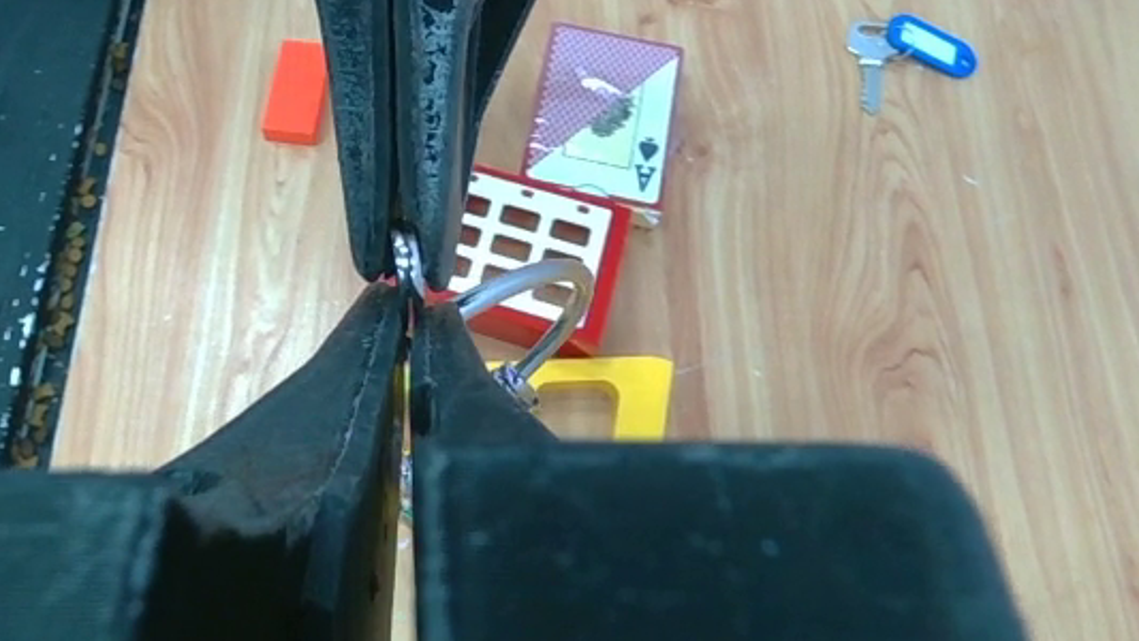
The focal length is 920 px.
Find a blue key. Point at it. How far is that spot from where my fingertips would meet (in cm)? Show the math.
Where the fingertips would meet: at (411, 315), depth ~ 14.9 cm
Blue key: at (919, 39), depth ~ 46.1 cm
Forward = object depth - fingertip depth = 46.1 - 14.9 = 31.2 cm
Right of the fingertips ~ 24.4 cm
Down from the fingertips ~ -10.1 cm
Straight-line distance = sqrt(forward**2 + right**2 + down**2) = sqrt(31.2**2 + 24.4**2 + (-10.1)**2) = 40.9 cm
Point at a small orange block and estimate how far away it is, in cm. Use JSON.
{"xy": [295, 90], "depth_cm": 43.6}
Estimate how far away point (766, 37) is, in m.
0.468
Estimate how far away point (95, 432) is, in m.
0.379
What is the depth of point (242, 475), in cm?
7.7
